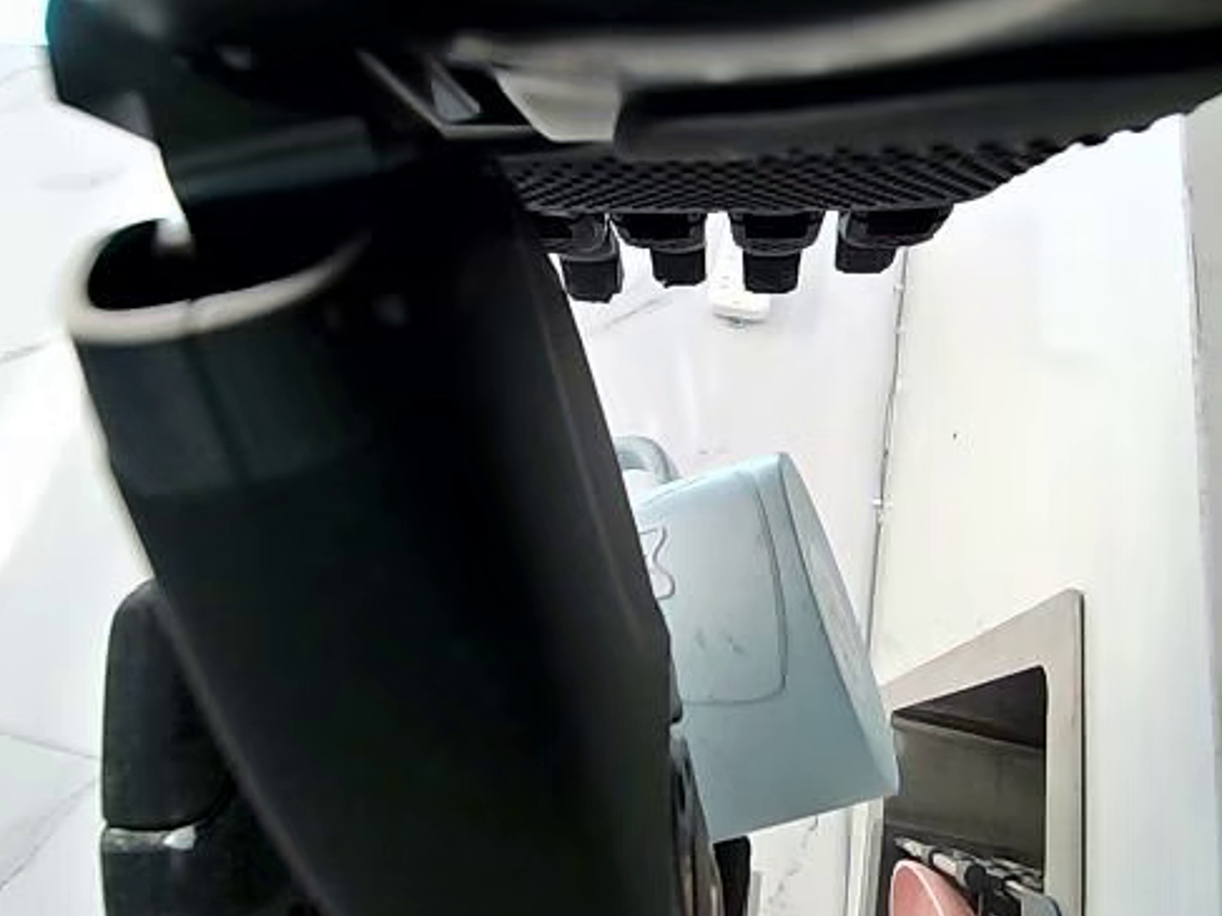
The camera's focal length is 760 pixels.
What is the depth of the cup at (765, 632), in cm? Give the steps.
True span ≈ 7.7 cm
Opposite edges: (726, 468), (810, 817)
Span in the image = √((810 − 726)² + (817 − 468)²) = 359 px
Distance from the camera = focal length × true span / span in the image = 760 × 7.7 / 359 = 16.3 cm
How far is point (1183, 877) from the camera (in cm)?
19.1
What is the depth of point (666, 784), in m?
0.072
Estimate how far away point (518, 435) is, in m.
0.055
